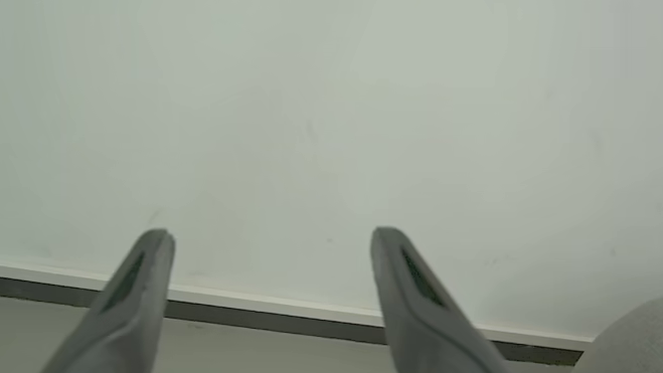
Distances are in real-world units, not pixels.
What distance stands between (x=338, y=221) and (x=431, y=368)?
684 mm

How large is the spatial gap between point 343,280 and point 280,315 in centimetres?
12.2

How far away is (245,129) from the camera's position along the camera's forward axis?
67.6cm

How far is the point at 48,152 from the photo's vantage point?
2.098 ft

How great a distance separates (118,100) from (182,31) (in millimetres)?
128

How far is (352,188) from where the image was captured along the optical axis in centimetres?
74.2

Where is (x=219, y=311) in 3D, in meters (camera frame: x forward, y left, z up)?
(0.802, 0.187, -0.212)

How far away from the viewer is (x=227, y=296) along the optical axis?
2.573ft

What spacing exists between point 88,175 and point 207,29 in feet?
0.887

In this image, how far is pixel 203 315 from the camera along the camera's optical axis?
0.797 m

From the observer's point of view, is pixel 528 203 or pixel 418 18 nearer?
pixel 418 18

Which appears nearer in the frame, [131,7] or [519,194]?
[131,7]

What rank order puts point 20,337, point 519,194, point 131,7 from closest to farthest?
point 131,7
point 20,337
point 519,194

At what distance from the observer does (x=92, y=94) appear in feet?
2.029

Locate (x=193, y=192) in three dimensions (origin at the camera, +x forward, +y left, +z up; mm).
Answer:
(701, 202, -9)

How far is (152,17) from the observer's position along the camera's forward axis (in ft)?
1.947

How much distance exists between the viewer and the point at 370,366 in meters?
0.829

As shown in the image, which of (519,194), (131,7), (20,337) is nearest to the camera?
(131,7)

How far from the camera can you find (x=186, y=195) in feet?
2.305

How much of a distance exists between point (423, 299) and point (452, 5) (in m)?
0.634

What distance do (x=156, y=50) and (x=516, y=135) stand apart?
1.696 ft

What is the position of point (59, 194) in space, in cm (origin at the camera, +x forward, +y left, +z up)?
(66.7, 39.6, -1.1)
